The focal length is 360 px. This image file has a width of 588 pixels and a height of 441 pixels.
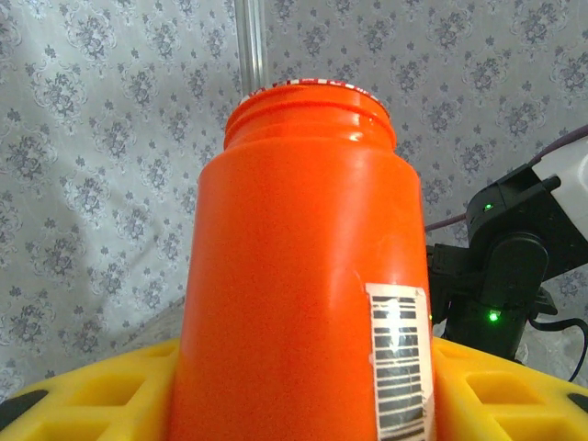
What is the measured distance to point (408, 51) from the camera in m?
0.586

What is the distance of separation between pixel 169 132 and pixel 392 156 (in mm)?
579

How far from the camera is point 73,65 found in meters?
0.443

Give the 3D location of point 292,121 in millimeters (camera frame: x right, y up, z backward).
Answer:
(-1, 20, -72)

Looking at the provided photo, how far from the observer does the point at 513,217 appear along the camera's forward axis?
23.2 centimetres

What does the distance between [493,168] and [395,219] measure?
1.989 ft

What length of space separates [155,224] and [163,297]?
131 mm

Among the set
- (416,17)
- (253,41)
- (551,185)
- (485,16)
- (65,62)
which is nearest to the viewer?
(551,185)

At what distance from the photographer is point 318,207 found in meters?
0.060

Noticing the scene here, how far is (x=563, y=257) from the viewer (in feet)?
0.758

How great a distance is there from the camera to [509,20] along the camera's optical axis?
0.509m

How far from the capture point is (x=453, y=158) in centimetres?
61.0

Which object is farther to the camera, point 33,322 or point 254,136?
point 33,322

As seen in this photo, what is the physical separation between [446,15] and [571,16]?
0.160 meters

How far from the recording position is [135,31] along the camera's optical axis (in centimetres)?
50.8

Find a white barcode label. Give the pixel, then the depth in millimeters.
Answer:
(400,367), 57 millimeters

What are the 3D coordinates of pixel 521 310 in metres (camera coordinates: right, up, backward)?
(0.162, -0.065, -0.259)

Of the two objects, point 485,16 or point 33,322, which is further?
point 485,16
